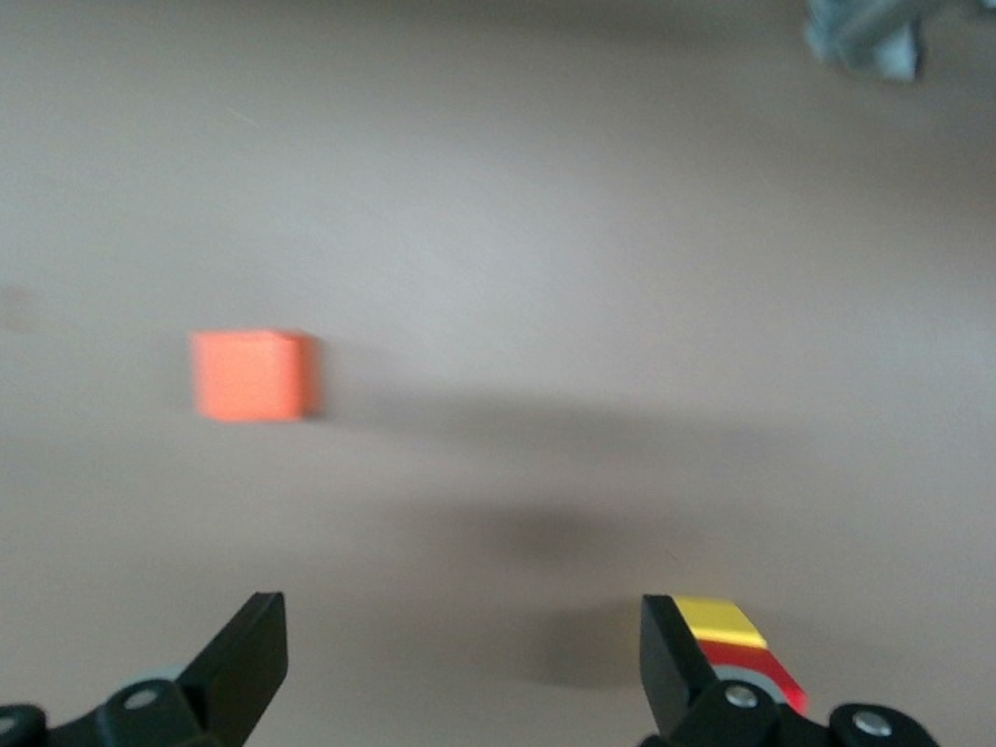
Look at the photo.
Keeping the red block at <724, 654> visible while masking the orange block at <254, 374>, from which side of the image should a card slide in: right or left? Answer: Left
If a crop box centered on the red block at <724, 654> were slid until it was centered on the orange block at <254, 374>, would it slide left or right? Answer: Left
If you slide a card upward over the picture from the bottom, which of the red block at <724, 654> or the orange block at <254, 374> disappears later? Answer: The orange block
